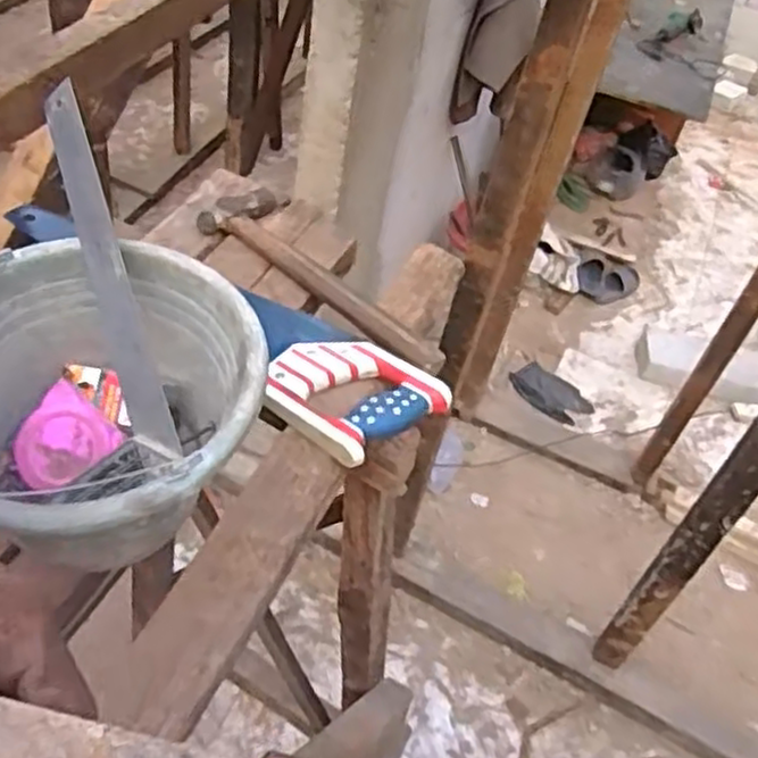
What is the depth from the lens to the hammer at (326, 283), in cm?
85.8
